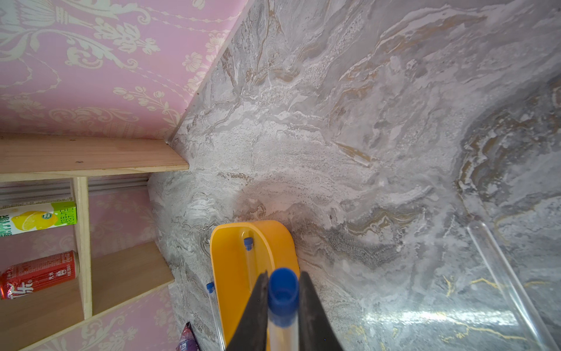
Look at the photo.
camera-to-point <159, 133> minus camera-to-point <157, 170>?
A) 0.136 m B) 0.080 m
A
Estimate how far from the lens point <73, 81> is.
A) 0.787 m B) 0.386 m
B
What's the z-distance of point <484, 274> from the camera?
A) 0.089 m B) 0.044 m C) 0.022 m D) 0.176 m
D
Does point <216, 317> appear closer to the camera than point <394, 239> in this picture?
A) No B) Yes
A
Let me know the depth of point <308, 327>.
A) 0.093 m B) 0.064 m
B
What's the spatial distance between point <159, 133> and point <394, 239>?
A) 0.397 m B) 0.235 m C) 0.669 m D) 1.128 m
C
